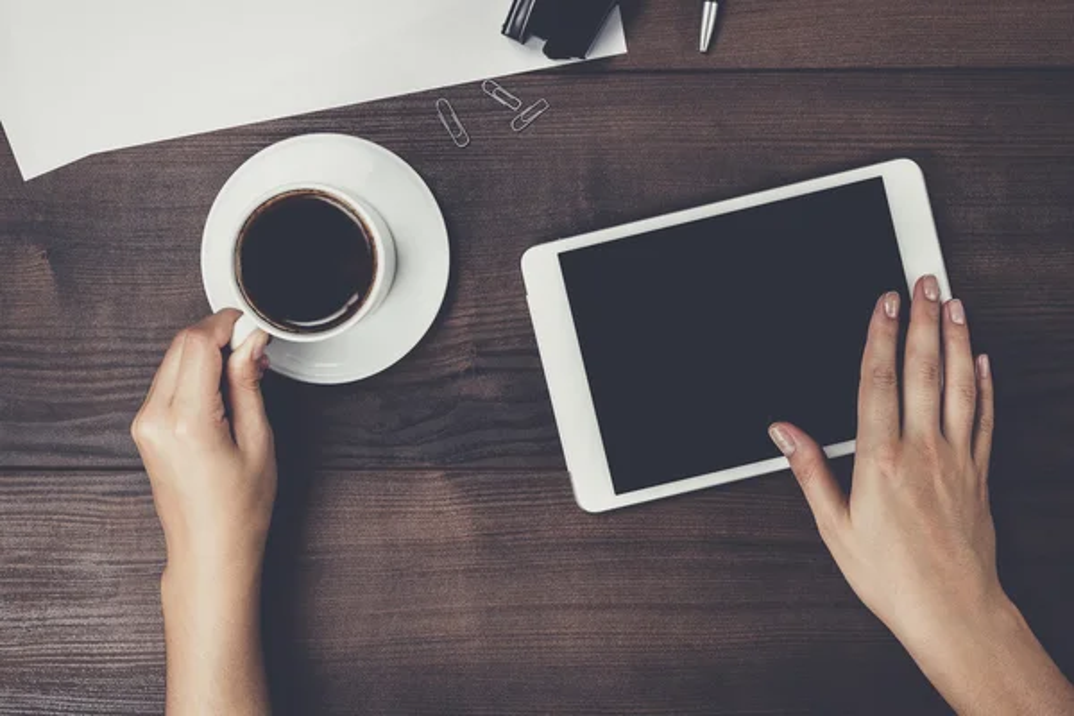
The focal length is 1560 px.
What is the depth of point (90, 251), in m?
0.79
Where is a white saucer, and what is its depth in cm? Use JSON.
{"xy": [396, 213], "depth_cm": 76.2}
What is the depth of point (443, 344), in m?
0.78
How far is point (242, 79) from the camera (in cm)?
77.5
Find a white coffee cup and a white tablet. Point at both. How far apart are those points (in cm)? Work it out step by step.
White coffee cup: pixel (332, 321), depth ≈ 73.3 cm
White tablet: pixel (720, 328), depth ≈ 77.4 cm
Gap across the image ≈ 18.7 cm
Depth gap = 77.4 - 73.3 = 4.1 cm
Distance = √(gap across the image² + depth gap²) = √(18.7² + 4.1²) = 19.1 cm
